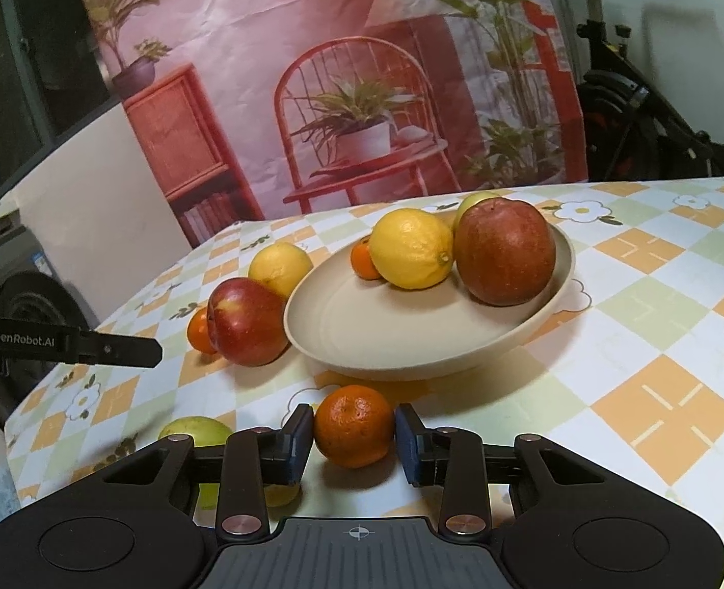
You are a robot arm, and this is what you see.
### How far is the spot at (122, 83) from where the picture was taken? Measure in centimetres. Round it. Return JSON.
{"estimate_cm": 70}

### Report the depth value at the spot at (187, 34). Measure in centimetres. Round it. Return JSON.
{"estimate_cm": 70}

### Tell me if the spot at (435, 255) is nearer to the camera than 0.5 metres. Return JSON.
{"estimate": true}

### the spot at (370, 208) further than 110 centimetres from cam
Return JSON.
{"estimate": false}

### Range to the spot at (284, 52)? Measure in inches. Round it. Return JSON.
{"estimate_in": 31}

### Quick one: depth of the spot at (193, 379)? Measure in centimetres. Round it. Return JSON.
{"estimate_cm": 28}

